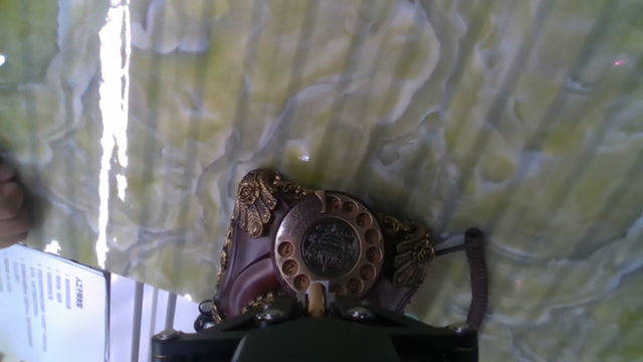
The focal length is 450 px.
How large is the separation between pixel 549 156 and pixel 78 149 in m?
0.425

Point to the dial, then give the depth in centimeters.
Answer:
[330,246], 33.9 centimeters

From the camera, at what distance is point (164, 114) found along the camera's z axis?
1.335 ft

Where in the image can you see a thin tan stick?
(316, 300)

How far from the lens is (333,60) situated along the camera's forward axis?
0.358 meters

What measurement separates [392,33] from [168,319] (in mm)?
410

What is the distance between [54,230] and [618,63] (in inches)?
21.72

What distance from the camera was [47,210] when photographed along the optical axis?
0.487 metres

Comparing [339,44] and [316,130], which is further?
[316,130]

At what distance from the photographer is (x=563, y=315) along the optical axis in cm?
43.6

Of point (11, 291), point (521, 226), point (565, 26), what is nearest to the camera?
point (565, 26)

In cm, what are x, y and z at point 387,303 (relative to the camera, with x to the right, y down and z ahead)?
(5.4, 10.9, 39.2)

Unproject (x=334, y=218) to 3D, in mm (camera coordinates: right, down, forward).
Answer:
(7, 32, 343)

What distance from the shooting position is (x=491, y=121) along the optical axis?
0.359 meters

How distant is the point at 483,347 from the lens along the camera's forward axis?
47.3 centimetres

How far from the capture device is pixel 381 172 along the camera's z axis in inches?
15.67

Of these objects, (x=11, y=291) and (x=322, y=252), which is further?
(x=11, y=291)

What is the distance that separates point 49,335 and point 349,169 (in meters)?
0.471

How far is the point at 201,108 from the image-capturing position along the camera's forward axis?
0.398 metres
